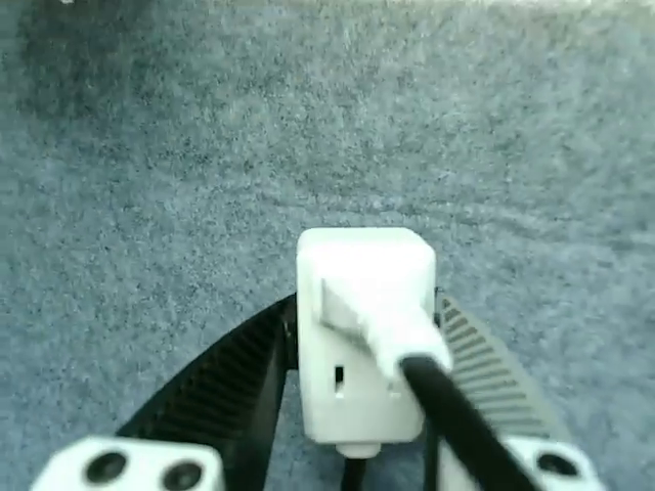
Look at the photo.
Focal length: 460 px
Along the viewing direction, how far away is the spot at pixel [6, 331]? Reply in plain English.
Its depth is about 0.209 meters.
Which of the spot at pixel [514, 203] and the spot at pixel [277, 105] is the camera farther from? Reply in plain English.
That's the spot at pixel [277, 105].
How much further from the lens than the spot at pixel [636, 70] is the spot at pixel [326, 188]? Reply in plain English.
Something like 0.033 meters.
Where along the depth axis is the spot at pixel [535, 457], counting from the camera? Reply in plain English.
Roughly 0.073 meters.
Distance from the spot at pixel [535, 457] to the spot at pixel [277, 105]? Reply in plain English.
That's roughly 0.122 meters.
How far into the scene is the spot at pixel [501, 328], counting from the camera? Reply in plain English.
0.131 meters, roughly.
